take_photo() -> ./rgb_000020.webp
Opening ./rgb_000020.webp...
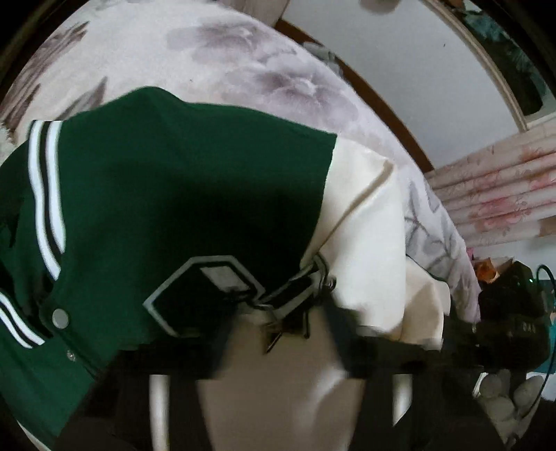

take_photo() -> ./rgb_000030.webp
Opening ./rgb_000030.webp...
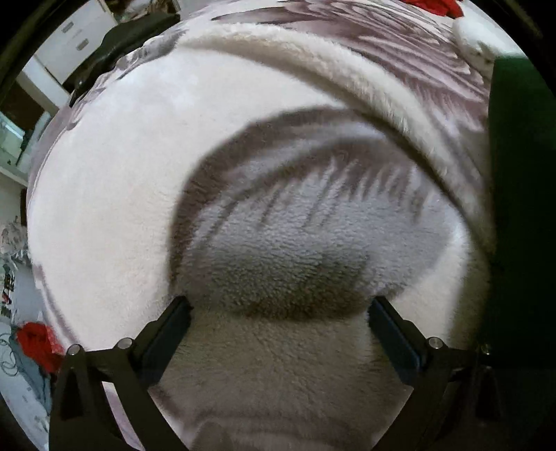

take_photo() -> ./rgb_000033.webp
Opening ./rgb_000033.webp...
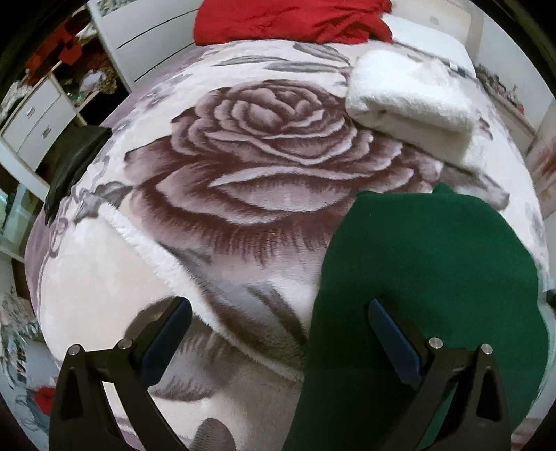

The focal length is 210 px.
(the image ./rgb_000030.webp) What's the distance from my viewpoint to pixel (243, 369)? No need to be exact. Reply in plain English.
Close to 84mm.
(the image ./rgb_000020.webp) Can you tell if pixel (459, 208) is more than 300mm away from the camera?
Yes.
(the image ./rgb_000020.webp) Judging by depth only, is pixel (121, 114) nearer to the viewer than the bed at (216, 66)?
Yes.
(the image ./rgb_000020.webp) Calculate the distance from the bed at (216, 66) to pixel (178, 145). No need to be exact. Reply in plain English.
approx 98mm
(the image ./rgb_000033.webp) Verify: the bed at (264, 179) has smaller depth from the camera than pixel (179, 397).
No.
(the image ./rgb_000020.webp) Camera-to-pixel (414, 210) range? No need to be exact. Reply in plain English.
Close to 180mm.
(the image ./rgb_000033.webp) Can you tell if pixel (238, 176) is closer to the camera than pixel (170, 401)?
No.
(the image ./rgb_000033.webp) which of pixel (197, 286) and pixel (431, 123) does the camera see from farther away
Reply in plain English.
Looks like pixel (431, 123).
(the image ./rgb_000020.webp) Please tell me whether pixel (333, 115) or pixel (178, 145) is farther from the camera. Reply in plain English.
My answer is pixel (333, 115).
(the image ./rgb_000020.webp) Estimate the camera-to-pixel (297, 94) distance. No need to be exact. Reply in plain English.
Somewhere near 158mm.
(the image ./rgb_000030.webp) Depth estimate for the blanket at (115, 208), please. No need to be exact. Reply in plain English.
Its depth is about 107mm.
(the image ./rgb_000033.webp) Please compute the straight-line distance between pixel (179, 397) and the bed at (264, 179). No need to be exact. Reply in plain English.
Approximately 286mm.
